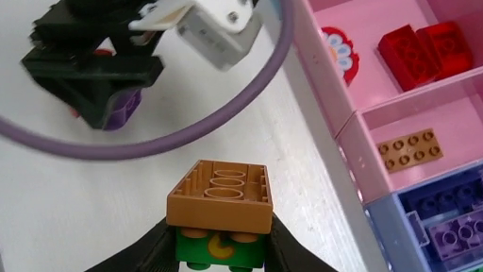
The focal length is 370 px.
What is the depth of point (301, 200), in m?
0.37
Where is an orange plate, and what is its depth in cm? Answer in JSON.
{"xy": [410, 148], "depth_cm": 36.7}
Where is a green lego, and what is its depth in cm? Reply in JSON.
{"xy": [219, 249], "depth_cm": 12.3}
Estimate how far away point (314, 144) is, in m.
0.38
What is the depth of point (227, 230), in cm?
12.0
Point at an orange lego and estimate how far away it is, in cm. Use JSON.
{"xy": [219, 197], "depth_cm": 11.6}
